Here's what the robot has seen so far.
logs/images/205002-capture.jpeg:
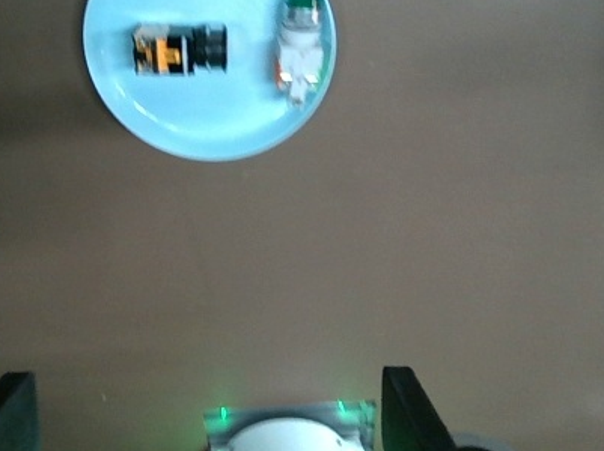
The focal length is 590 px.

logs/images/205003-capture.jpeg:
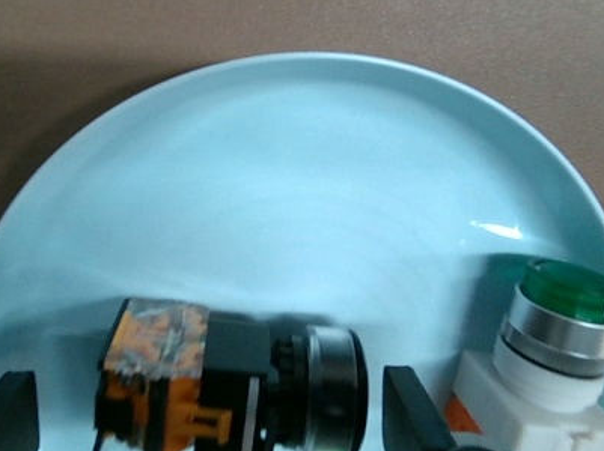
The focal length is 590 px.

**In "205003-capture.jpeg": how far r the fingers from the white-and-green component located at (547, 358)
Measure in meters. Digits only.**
0.089

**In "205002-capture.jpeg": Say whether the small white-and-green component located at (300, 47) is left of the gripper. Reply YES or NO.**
NO

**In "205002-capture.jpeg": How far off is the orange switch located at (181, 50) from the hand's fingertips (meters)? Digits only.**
0.287

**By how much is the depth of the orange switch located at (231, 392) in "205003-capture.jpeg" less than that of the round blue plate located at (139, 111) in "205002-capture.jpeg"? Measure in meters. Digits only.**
0.328

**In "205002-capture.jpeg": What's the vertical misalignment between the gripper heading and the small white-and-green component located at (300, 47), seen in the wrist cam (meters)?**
up: 0.121

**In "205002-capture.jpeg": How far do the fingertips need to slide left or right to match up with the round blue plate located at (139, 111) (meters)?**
left: 0.079

